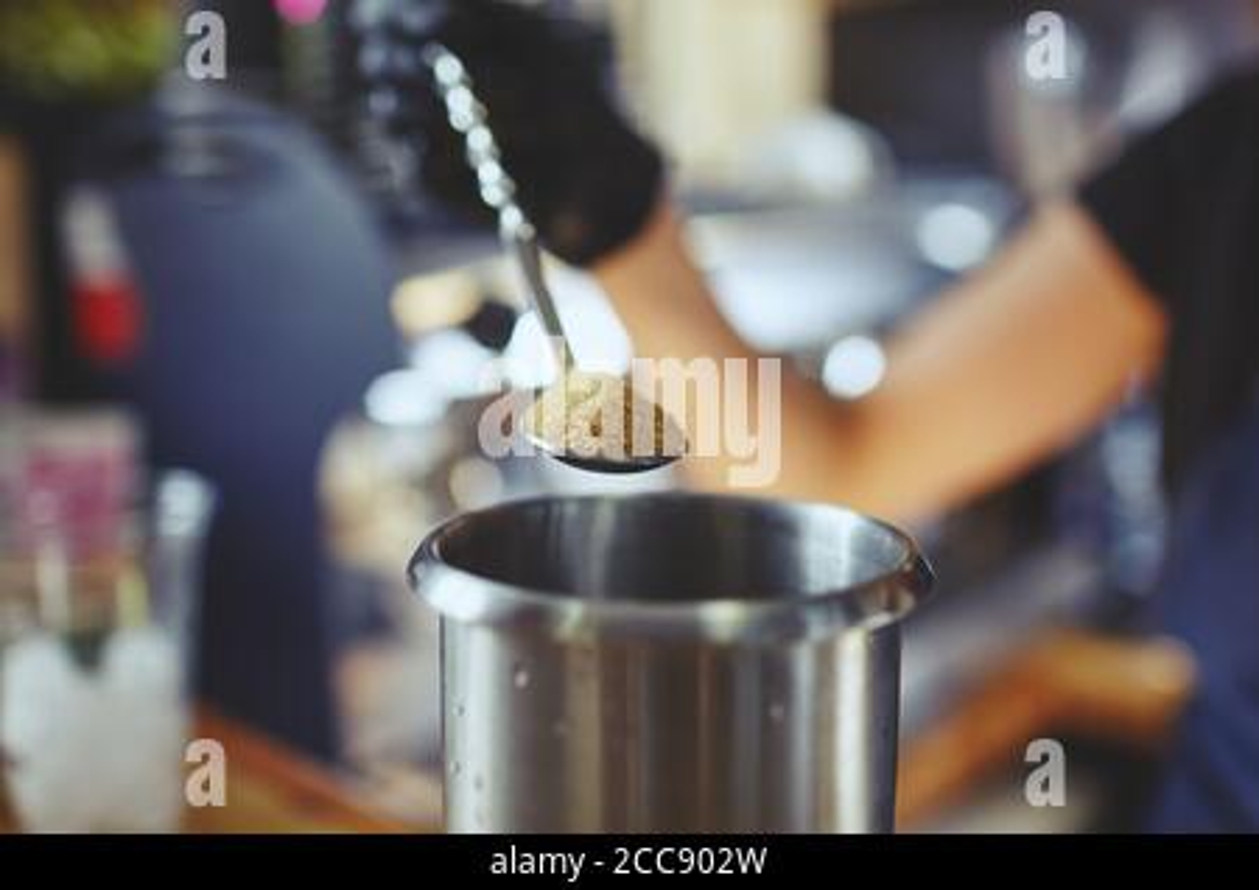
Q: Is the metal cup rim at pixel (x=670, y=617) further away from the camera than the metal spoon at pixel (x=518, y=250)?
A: No.
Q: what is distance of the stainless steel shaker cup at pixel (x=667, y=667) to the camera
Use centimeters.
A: I'd say 41.0 centimeters.
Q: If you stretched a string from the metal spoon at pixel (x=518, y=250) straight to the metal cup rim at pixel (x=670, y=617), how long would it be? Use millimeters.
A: Looks like 111 millimeters.
